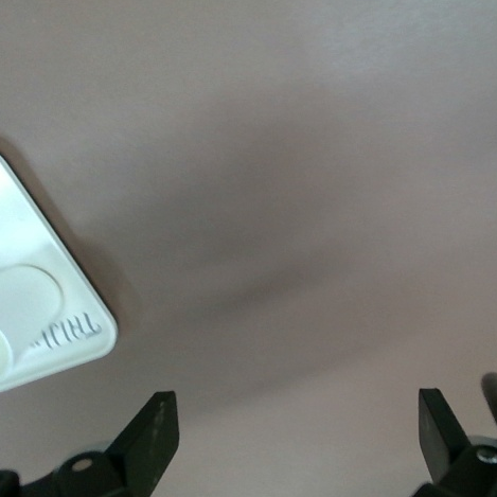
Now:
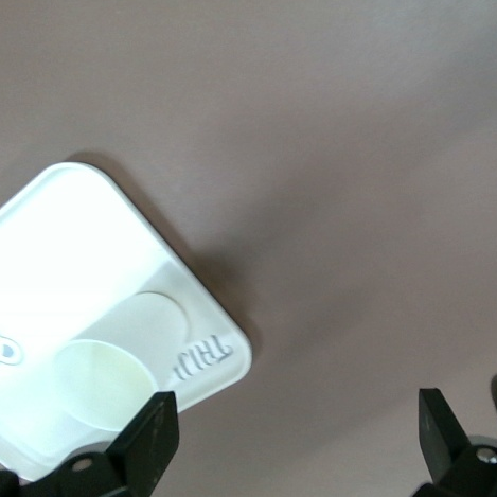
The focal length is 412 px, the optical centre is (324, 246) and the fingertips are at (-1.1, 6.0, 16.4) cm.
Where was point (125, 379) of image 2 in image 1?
out of view
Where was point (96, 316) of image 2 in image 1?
out of view
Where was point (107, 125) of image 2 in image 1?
[8, 113]
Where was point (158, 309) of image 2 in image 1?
[36, 283]
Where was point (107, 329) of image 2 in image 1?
out of view
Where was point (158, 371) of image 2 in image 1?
[22, 338]
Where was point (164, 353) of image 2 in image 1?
[34, 322]
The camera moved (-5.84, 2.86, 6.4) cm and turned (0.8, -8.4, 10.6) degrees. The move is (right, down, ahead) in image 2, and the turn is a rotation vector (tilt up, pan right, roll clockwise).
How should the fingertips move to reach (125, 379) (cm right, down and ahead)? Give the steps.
Same point in image 1: out of view, so can't triangulate
Depth ≈ 29.6 cm
Right of the camera ≈ -14.5 cm
Down from the camera ≈ 9.7 cm
From the fingertips = (right, down, depth) - fingertips = (-14.5, 9.7, 29.6) - (-1.1, 6.0, 16.4) = (-13.4, 3.7, 13.2) cm
Would closing now pinch that exact spot? no
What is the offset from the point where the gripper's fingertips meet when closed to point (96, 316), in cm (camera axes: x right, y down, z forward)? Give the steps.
Same point in image 1: out of view, so can't triangulate
Depth ≈ 34.7 cm
Right of the camera ≈ -19.4 cm
Down from the camera ≈ 6.0 cm
From the fingertips = (right, down, depth) - fingertips = (-19.4, 6.0, 34.7) - (-1.1, 6.0, 16.4) = (-18.3, 0.0, 18.3) cm
Would closing now pinch that exact spot? no
